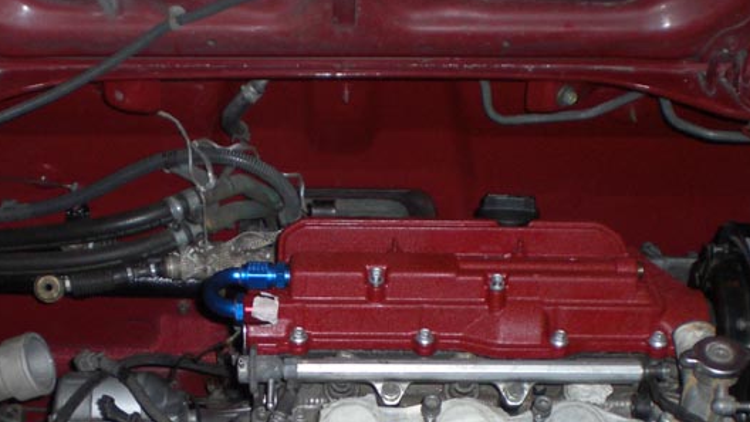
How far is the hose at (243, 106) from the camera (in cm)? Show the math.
Endpoints: (255, 79), (233, 142)
Actual size: about 6.5 cm
Size in the image = sqrt((255 - 233)^2 + (142 - 79)^2) = 67 px
Focal length: about 1250 px
Distance = focal length * actual size / size in the image = 1250 * 6.5 / 67 = 121.3 cm
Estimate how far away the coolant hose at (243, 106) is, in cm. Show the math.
Endpoints: (254, 79), (233, 142)
Actual size: about 6.5 cm
Size in the image = sqrt((254 - 233)^2 + (142 - 79)^2) = 66 px
Distance = focal length * actual size / size in the image = 1250 * 6.5 / 66 = 123.1 cm
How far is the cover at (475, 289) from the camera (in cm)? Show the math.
Endpoints: (246, 301), (706, 301)
Actual size: about 41.3 cm
Size in the image = 706 - 246 = 460 px
Distance = focal length * actual size / size in the image = 1250 * 41.3 / 460 = 112.2 cm
